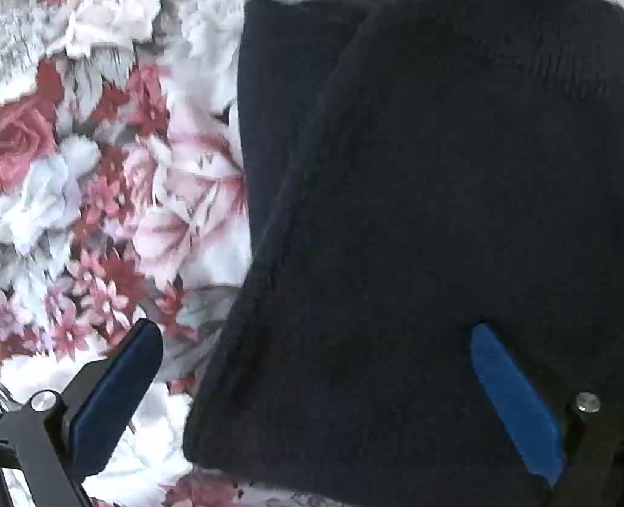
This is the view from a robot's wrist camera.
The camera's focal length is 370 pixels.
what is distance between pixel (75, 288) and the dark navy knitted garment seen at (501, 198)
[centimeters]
16.2
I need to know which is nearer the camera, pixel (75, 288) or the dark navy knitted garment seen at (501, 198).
dark navy knitted garment seen at (501, 198)
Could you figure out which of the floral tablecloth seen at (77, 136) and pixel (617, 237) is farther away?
floral tablecloth seen at (77, 136)
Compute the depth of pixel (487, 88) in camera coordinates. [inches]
4.2
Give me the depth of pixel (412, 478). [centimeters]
10.3
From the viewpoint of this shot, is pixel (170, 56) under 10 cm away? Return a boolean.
False
